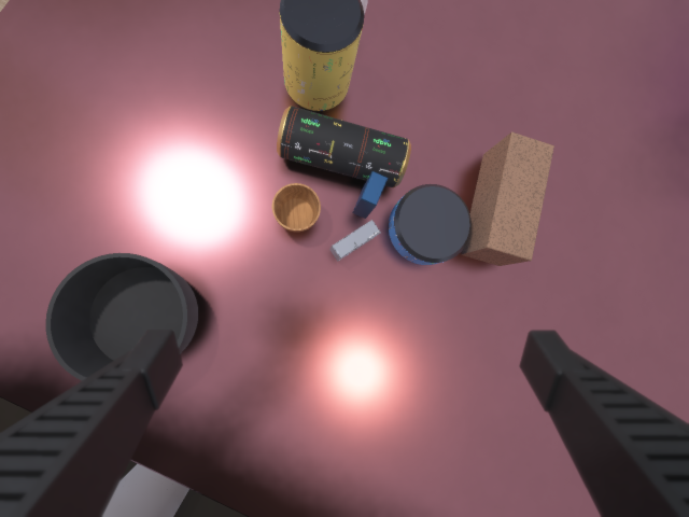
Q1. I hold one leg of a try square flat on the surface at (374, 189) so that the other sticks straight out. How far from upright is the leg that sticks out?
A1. Approximately 0 deg.

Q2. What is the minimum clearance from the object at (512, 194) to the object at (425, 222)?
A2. Approximately 0.6 cm.

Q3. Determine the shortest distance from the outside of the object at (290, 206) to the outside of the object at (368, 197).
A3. Approximately 3.7 cm.

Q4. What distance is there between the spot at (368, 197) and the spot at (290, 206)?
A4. Approximately 9.5 cm.

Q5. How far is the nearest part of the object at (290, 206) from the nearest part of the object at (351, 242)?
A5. Approximately 2.8 cm.

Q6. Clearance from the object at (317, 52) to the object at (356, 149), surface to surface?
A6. Approximately 1.6 cm.

